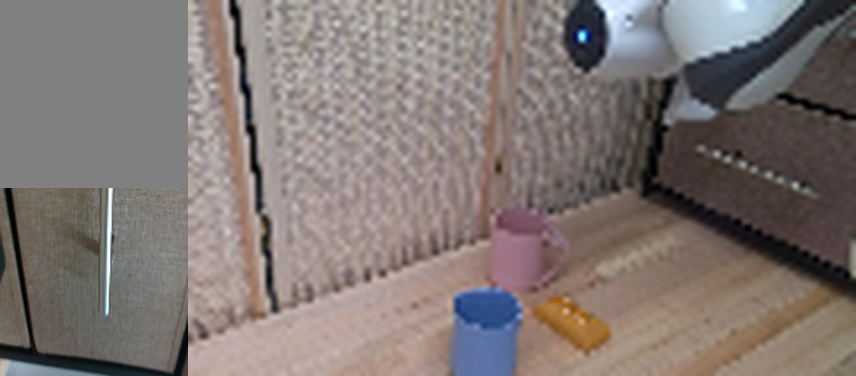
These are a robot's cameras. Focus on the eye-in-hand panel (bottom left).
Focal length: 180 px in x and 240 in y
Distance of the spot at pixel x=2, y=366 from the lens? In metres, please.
I'd say 0.599 m.
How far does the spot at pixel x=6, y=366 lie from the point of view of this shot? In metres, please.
The spot at pixel x=6, y=366 sits about 0.623 m away.
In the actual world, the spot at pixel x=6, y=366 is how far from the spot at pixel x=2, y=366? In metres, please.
Best guess: 0.025 m.
